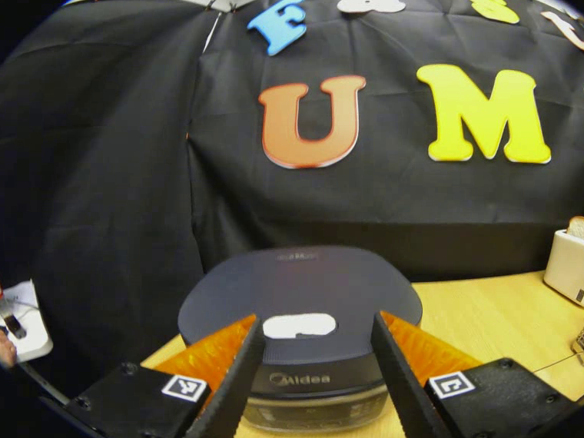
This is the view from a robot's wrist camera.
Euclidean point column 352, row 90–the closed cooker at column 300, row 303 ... 60.4 centimetres.
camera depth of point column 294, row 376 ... 11.6 centimetres.
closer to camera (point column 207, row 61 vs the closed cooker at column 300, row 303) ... The closed cooker at column 300, row 303.
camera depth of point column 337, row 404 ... 12.1 centimetres.
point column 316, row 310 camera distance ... 16.8 centimetres.
